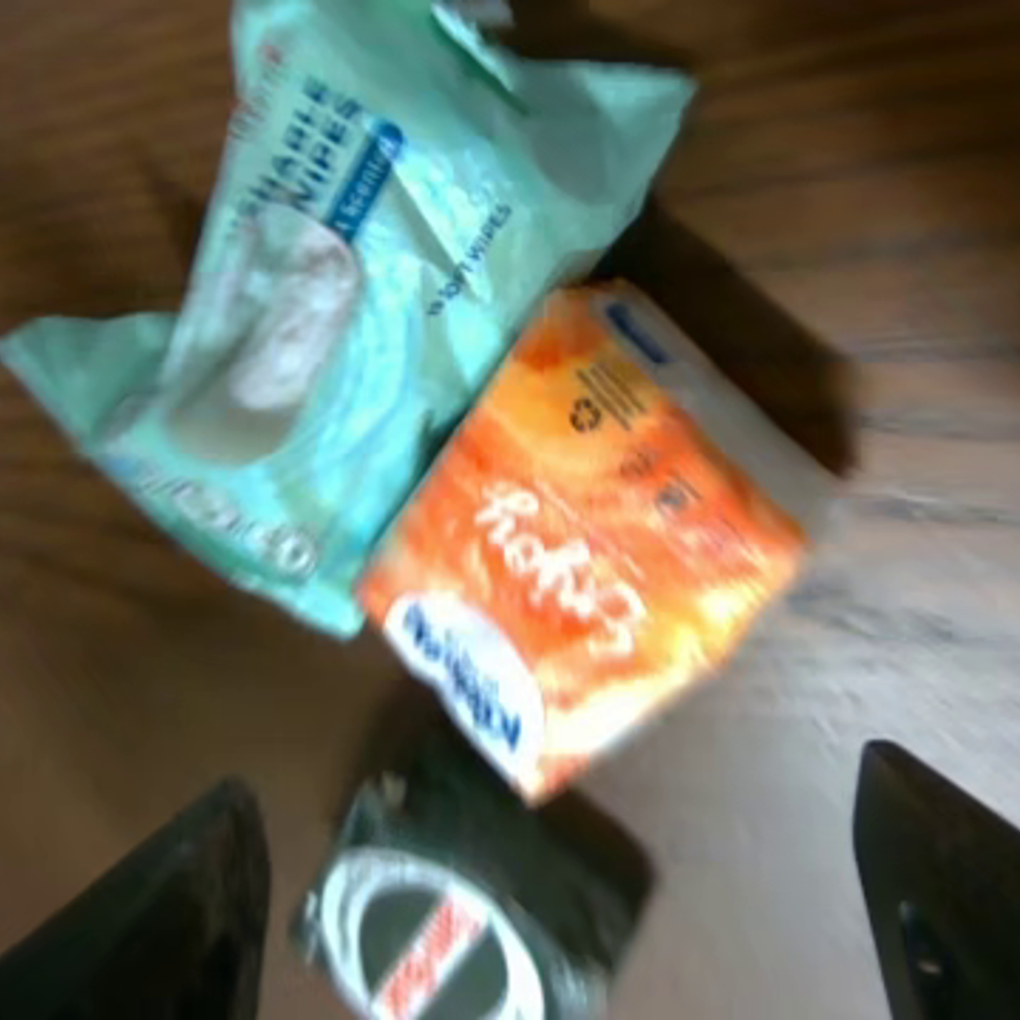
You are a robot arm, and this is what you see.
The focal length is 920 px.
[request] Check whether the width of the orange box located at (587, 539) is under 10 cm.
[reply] yes
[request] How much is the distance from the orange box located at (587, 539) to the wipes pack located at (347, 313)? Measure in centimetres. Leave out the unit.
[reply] 5.1
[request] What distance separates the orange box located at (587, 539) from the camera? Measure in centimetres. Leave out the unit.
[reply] 13.4
